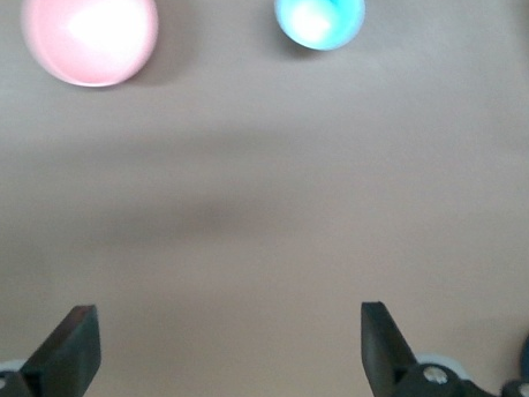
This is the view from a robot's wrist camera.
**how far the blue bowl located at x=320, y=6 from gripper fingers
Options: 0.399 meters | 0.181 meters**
0.399 meters

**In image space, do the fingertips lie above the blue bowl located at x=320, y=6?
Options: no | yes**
no

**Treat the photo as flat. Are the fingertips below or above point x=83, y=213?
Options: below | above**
below

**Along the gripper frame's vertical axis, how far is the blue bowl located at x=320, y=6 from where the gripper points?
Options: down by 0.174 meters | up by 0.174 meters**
up by 0.174 meters

